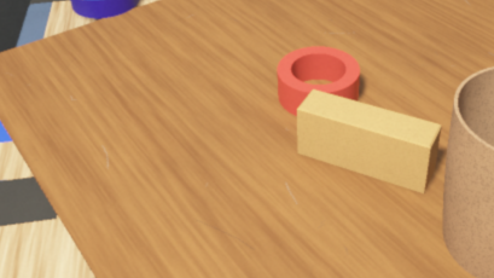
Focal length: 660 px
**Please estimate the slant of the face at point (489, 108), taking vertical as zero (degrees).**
2°

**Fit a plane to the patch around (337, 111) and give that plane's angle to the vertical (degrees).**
89°

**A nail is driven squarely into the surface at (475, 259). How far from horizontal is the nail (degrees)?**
6°

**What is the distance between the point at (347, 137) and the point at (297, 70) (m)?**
0.080 meters

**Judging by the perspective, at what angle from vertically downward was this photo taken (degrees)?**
50°

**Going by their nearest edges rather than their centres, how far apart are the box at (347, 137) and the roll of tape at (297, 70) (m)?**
0.012 meters

